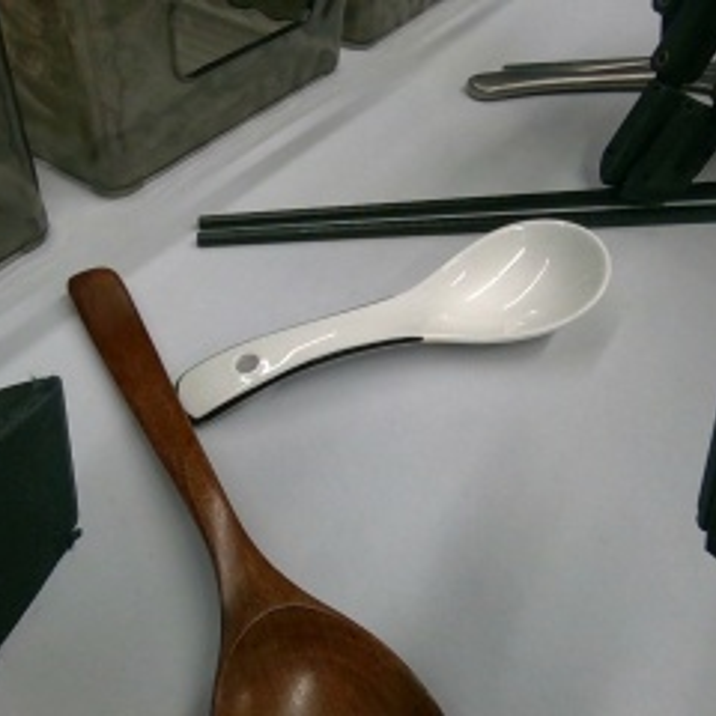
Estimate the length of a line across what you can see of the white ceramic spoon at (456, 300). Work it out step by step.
True size ≈ 13.3 cm
Opposite edges: (177, 380), (610, 256)
Apparent size = √((610 − 177)² + (380 − 256)²) = 450 px
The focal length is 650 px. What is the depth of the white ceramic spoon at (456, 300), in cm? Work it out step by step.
Distance from the camera = focal length × true size / apparent size = 650 × 13.3 / 450 = 19.2 cm
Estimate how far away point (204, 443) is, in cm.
16.7
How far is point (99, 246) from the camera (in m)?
0.213
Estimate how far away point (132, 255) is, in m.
0.212
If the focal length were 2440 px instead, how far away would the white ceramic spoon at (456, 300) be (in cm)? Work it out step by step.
Distance from the camera = focal length × true size / apparent size = 2440 × 13.3 / 450 = 72.1 cm
